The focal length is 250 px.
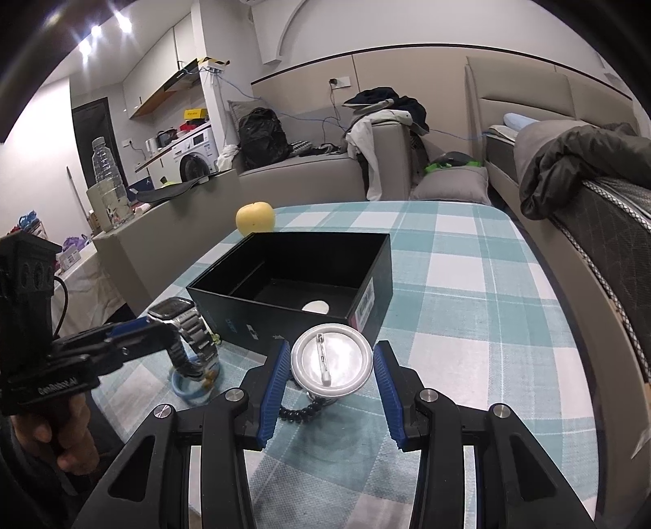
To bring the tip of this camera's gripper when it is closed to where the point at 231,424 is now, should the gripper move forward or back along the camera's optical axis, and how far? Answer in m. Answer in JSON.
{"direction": "back", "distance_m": 0.066}

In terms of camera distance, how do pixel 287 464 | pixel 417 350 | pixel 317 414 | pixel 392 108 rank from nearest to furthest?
pixel 287 464, pixel 317 414, pixel 417 350, pixel 392 108

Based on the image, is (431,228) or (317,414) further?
(431,228)

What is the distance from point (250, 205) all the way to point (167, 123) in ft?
10.775

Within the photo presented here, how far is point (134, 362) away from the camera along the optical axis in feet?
0.789

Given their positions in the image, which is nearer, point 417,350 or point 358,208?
point 417,350

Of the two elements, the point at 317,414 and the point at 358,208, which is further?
the point at 358,208

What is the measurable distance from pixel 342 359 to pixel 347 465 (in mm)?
84

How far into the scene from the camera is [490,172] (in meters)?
1.253

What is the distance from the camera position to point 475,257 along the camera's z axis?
0.981 ft

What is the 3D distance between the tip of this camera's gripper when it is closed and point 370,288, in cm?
7.0

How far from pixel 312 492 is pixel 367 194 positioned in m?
1.383

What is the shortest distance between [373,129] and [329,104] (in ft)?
2.577

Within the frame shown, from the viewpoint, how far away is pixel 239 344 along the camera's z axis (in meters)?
0.243

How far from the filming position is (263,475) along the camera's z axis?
13.4cm

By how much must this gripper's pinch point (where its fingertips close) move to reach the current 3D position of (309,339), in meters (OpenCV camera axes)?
(-0.014, -0.006, 0.003)

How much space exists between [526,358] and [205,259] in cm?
52.4

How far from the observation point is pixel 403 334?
0.223 metres

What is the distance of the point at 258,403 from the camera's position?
0.245ft

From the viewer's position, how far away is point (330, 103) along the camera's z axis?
5.321 feet

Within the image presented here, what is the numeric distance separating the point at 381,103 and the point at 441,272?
1.326 m

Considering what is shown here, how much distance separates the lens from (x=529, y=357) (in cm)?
16.5

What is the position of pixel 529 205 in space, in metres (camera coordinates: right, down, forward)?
(0.587, -0.230, 0.554)

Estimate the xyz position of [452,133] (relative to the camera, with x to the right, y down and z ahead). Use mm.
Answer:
(896, -1119, 1486)

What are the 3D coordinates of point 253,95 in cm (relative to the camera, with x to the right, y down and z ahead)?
(-75.8, -177.1, 179.6)

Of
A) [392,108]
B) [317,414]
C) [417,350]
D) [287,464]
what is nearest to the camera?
[287,464]

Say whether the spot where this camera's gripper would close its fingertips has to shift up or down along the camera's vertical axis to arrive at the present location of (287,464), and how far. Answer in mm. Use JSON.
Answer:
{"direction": "down", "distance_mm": 91}
